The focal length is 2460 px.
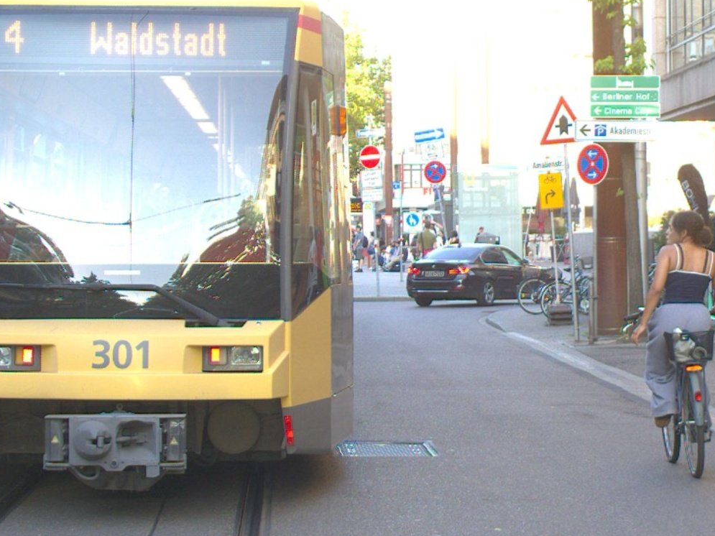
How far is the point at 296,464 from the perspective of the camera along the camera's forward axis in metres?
15.5

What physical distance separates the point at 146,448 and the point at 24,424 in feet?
4.63

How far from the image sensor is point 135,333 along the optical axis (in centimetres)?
1310

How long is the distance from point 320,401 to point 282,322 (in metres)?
0.50

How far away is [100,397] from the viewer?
1294cm

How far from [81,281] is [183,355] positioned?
72 centimetres

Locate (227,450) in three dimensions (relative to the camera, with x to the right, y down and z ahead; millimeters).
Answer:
(-774, 1076, 14624)

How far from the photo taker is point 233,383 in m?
13.2

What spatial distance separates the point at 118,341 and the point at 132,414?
2.33 feet

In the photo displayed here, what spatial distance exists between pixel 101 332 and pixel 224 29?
189 cm

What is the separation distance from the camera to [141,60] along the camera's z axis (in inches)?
540

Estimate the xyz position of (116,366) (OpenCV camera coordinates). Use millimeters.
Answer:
(-1264, 513, 12958)

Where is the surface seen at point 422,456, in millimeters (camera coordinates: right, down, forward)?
(465, 1343, 17678)

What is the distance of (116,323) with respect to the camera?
13.2m

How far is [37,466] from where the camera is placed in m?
15.4

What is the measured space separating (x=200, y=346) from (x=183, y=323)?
228 millimetres

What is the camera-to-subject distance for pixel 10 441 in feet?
46.1

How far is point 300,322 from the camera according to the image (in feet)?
43.4
